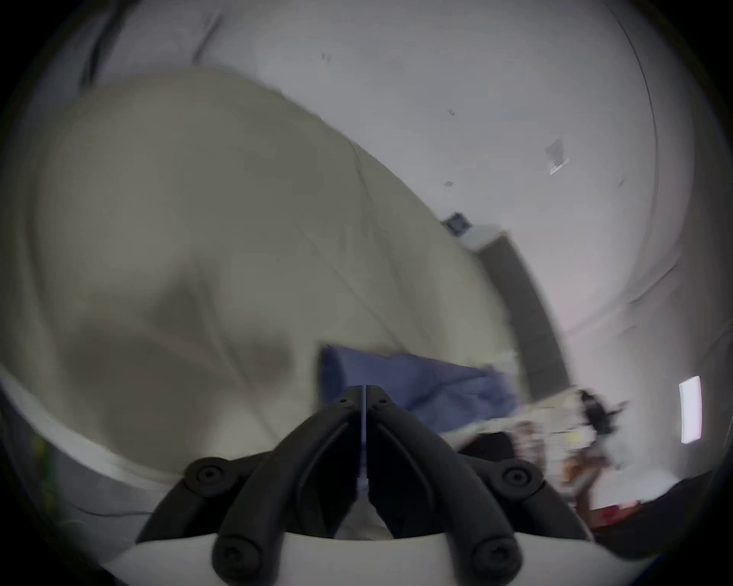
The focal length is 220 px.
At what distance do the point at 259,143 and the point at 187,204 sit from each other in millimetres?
215

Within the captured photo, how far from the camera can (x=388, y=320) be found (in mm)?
313

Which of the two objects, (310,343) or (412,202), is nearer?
(310,343)

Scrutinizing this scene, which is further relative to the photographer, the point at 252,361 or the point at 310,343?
the point at 310,343

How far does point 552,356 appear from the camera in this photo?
2.713 feet

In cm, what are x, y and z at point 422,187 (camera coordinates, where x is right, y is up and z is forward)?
(33.4, 64.0, 117.9)

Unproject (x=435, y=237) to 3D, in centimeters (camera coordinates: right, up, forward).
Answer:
(25.9, 21.3, 77.6)

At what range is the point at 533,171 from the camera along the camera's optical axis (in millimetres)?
997

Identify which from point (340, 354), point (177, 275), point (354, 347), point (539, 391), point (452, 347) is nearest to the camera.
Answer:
point (177, 275)

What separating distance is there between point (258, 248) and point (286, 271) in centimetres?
3.9

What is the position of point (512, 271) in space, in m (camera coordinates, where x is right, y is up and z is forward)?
(0.936, 0.142, 1.195)

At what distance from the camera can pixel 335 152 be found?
0.502 meters

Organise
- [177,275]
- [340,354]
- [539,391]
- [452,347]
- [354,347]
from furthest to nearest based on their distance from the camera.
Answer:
[539,391] → [452,347] → [354,347] → [340,354] → [177,275]

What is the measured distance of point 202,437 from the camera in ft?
0.315

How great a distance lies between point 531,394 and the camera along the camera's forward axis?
2.697 feet

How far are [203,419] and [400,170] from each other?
1.294m

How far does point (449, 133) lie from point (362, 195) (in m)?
0.886

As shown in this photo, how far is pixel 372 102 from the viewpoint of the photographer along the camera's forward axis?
777mm

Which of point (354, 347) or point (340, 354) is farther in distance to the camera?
point (354, 347)

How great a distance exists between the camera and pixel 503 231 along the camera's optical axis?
4.446 ft

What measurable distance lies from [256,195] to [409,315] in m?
0.299

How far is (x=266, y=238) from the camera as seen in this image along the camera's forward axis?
0.221m

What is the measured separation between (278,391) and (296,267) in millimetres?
134
